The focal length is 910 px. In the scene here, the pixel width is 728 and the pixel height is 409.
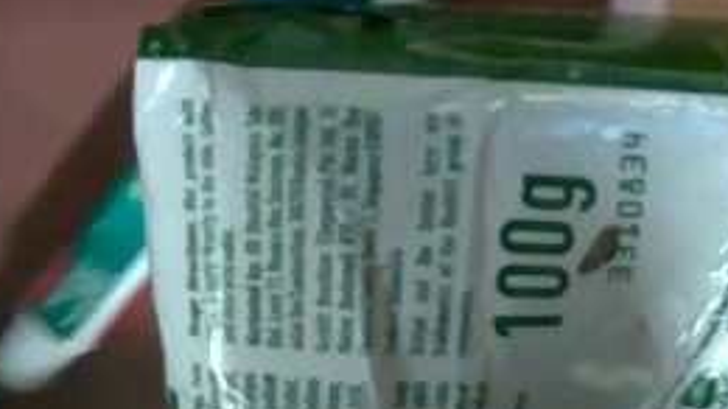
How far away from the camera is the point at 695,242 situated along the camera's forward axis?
0.061 metres

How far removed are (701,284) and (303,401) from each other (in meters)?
0.029

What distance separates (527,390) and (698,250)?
0.050 feet

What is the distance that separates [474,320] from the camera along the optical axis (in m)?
0.062

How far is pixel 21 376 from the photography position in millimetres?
226

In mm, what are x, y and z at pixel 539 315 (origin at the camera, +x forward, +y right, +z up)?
(62, 12, -8)

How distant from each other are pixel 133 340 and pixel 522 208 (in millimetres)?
193

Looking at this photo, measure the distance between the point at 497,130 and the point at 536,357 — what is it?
0.016m

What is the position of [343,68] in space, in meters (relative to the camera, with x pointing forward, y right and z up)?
(0.057, -0.001, 0.008)

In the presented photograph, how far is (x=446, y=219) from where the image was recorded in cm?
6.0

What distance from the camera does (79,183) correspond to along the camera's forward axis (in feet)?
0.757

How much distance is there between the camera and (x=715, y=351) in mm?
64

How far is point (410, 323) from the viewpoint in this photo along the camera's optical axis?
62 mm

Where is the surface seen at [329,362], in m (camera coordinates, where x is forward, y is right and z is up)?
(0.062, -0.002, -0.011)

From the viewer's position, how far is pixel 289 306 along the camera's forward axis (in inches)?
2.41

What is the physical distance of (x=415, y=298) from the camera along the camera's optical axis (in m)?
0.061

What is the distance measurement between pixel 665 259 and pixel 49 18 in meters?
0.193
